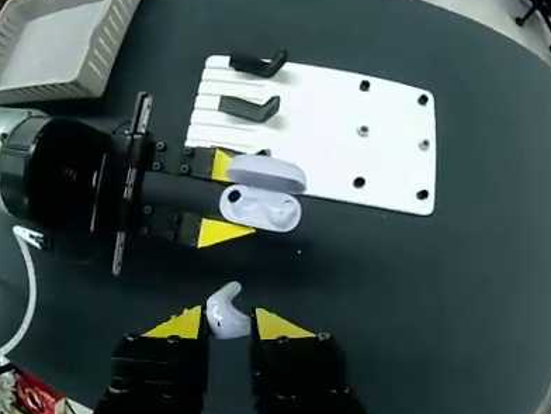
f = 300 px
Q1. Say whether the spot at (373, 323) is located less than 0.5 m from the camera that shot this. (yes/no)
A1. yes

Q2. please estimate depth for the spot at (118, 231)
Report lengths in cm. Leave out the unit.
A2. 18.3

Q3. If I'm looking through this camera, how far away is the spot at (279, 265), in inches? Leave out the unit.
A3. 12.5

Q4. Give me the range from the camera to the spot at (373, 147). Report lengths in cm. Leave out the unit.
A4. 32.4

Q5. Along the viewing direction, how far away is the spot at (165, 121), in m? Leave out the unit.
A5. 0.340

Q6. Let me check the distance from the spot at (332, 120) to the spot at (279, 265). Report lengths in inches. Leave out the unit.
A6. 6.8

